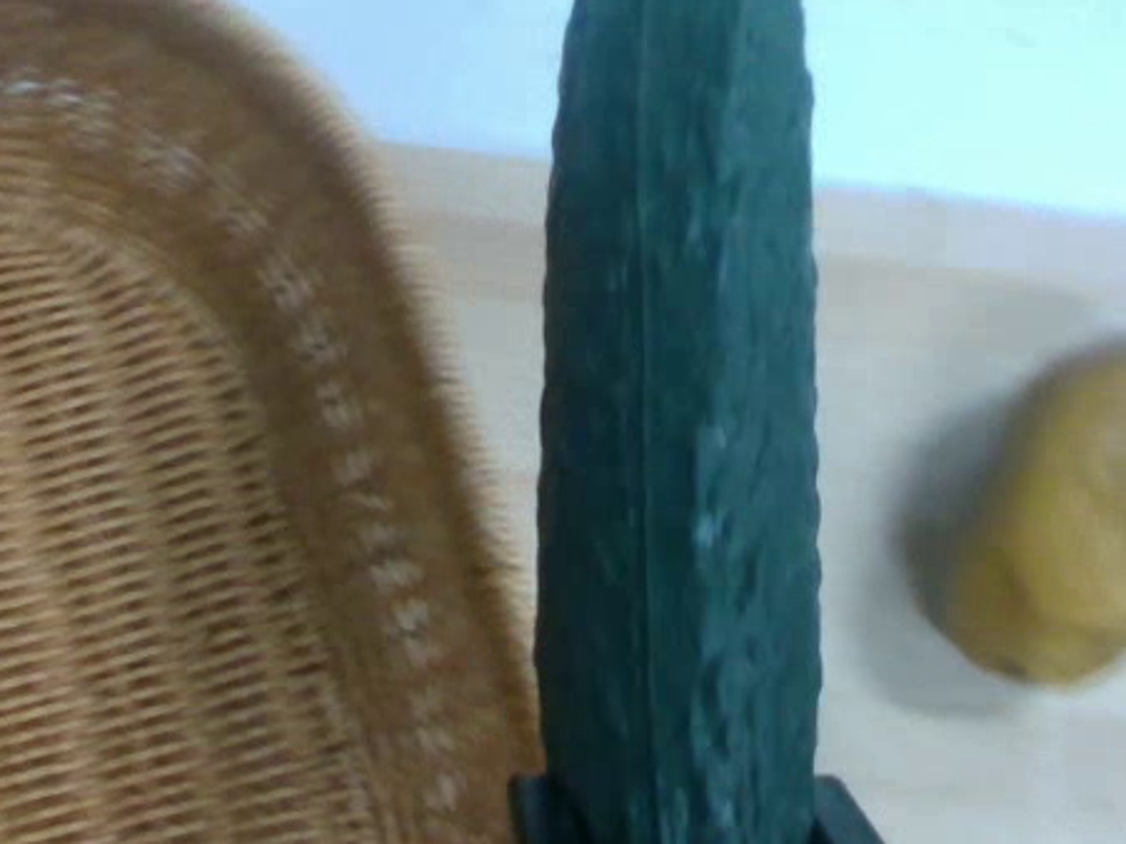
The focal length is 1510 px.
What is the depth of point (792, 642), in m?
0.16
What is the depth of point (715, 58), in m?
0.16
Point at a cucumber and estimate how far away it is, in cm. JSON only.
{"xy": [677, 540], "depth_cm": 15.5}
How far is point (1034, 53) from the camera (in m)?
0.42
